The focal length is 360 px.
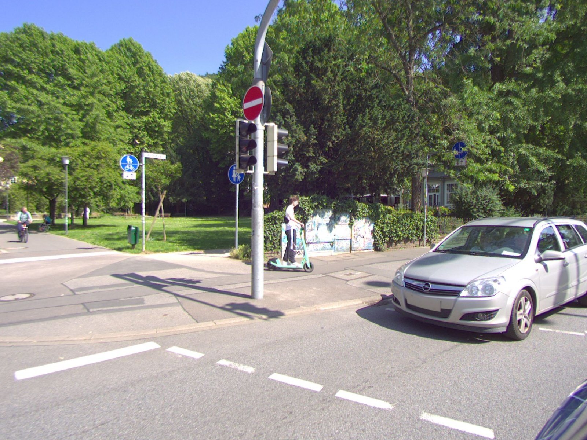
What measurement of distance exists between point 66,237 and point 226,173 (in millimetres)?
13730

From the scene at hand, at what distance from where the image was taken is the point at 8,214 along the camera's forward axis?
181 feet

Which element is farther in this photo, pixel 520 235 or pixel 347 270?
pixel 347 270

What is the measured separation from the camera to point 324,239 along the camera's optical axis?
11.8 meters

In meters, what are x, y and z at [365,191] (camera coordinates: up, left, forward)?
(1.07, -2.78, 14.03)

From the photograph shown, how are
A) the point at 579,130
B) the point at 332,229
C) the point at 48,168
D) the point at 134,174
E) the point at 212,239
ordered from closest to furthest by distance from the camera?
the point at 332,229 → the point at 134,174 → the point at 212,239 → the point at 579,130 → the point at 48,168

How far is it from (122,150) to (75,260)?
6047 cm

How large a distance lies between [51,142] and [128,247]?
64.1 feet

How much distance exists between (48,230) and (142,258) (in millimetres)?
18748

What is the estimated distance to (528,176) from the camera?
1978cm

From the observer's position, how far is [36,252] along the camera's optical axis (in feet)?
42.4

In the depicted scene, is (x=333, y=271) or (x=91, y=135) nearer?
(x=333, y=271)

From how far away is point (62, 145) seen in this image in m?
25.4

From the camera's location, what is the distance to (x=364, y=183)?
14.9m

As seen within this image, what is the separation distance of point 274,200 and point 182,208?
1917 cm

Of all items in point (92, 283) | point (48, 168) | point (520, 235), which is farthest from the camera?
point (48, 168)

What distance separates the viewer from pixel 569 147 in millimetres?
19988

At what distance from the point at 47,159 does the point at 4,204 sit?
150 ft

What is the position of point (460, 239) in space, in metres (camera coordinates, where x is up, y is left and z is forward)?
(-0.30, -2.67, 5.87)

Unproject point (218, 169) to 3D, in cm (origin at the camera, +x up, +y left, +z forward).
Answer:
(930, 1438, 6938)

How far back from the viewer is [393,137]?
36.2ft

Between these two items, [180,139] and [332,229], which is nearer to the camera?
[332,229]

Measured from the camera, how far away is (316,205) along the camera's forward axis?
37.5ft
